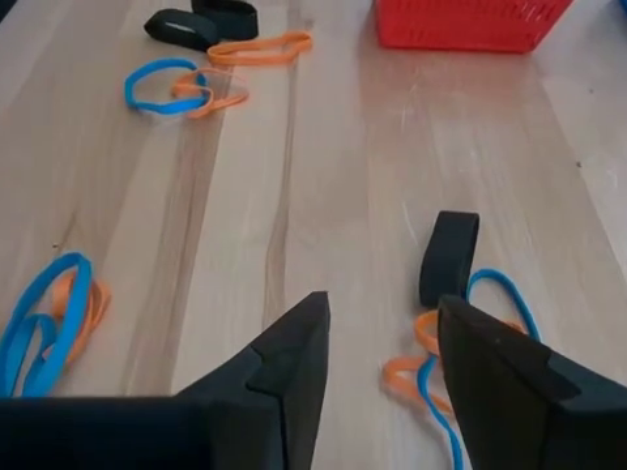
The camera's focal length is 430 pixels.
How far does the hand have to reach forward to get level with the orange strip at column 297, row 39, in inches? A rough figure will do.
11
left/right distance from the fingertips to the red basket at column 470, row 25
Use inches. A rough figure will do. Count left as positive.
-3
Which way should I jog the tool to line it up with the orange strip at column 297, row 39, left or right?
left
If the gripper moves 6.3 in in the direction it points, is it still short of the red basket, or not?
Yep.
